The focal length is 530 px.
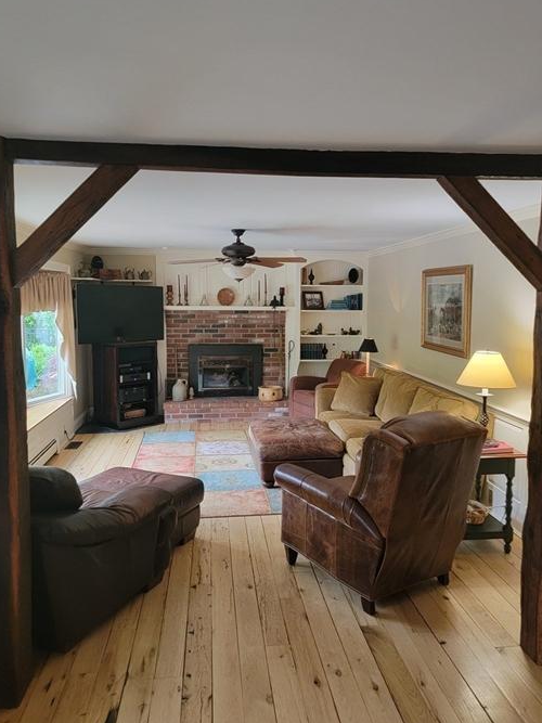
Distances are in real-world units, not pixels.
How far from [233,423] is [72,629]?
15.1 ft

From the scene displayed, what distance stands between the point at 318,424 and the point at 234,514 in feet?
4.63

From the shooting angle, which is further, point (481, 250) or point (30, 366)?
point (30, 366)

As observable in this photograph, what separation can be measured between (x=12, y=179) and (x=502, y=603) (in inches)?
128

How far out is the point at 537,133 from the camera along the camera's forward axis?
79.3 inches

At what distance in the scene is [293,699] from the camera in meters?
2.28

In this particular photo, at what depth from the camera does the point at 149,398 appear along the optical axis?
7.34 meters

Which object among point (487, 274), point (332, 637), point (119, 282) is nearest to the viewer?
point (332, 637)

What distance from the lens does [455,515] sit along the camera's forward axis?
2.97 m

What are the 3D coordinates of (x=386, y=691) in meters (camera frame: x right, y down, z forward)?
(0.50, 1.42, 2.33)

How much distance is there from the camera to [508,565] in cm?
342

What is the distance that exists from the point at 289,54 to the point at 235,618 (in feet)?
8.63

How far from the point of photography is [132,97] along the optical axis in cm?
168

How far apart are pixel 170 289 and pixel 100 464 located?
2.93 metres

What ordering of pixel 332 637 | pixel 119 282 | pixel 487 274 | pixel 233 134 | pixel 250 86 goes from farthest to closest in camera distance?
pixel 119 282
pixel 487 274
pixel 332 637
pixel 233 134
pixel 250 86

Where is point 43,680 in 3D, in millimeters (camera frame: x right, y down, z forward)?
(-1002, 1406, 2409)

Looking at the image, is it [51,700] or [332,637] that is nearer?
[51,700]

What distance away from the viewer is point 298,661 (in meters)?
2.52

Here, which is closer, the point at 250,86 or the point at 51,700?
the point at 250,86

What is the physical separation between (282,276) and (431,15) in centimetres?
659

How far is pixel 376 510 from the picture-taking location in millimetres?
2663

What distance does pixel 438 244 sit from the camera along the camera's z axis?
5.24 metres

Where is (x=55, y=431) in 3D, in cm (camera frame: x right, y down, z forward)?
(-231, 75, 580)
